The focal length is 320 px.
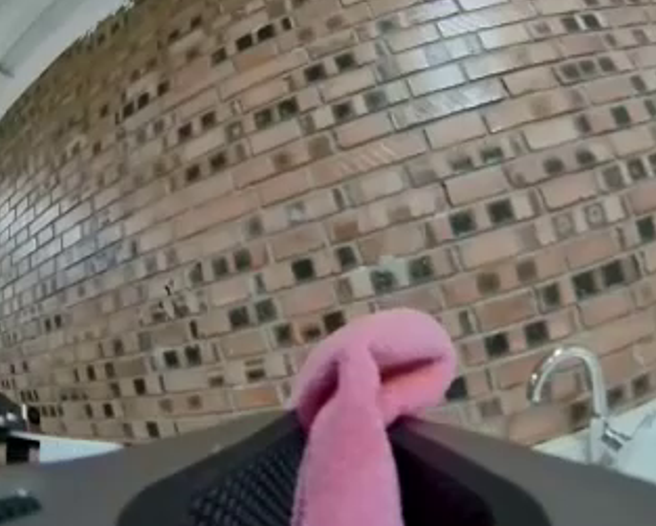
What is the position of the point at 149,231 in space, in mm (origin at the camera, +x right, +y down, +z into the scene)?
(-461, -79, 758)

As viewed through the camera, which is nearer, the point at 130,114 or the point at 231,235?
the point at 231,235

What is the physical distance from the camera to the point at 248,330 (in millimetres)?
675

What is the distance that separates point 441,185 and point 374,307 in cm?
26.9

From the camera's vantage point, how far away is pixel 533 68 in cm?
52.1

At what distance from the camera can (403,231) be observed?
1.943ft

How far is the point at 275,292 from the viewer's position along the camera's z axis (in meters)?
0.659

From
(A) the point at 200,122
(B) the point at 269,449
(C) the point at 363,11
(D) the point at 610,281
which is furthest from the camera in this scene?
(A) the point at 200,122

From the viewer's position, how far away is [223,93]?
2.335ft

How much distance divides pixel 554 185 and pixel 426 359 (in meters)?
0.605

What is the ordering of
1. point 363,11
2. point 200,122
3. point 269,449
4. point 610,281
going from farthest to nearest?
point 200,122, point 363,11, point 610,281, point 269,449

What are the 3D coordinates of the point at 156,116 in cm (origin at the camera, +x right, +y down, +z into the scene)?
(-48.0, -40.2, 77.0)

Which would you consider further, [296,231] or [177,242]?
[177,242]

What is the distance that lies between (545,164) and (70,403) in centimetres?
149.3

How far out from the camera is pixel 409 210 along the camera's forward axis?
589 millimetres

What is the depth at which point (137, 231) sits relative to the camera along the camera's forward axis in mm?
771

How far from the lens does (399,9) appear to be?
23.59 inches

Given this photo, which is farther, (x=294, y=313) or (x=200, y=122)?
(x=200, y=122)

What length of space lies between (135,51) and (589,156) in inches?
50.48

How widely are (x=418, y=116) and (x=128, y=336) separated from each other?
35.27 inches

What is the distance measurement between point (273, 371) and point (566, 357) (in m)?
0.562

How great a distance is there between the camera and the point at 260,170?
0.675 m

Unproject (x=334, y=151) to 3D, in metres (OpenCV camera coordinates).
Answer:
(0.012, -0.231, 0.631)
